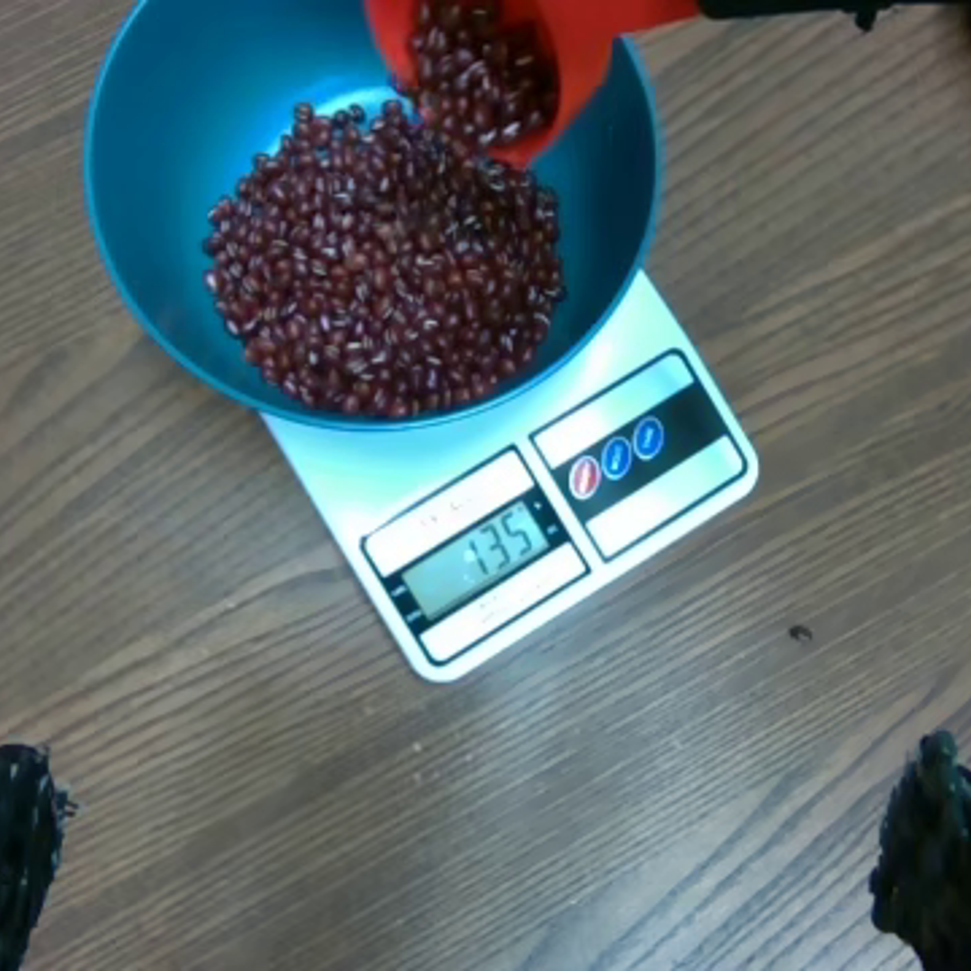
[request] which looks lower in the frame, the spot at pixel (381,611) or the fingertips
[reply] the fingertips
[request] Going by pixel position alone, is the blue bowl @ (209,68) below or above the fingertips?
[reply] above
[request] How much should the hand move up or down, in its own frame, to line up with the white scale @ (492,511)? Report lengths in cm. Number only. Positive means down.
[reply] +7.7
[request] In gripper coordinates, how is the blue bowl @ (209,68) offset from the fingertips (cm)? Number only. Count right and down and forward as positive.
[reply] [-9.2, -7.0, +24.8]
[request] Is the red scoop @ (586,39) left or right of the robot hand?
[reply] right
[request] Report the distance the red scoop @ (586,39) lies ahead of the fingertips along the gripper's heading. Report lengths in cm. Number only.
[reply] 14.3
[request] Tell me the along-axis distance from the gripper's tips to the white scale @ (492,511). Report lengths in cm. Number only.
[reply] 21.5
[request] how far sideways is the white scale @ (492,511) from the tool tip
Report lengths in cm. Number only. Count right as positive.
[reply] +0.2
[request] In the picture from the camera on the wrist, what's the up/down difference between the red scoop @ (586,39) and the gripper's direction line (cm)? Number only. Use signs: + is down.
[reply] -7.6
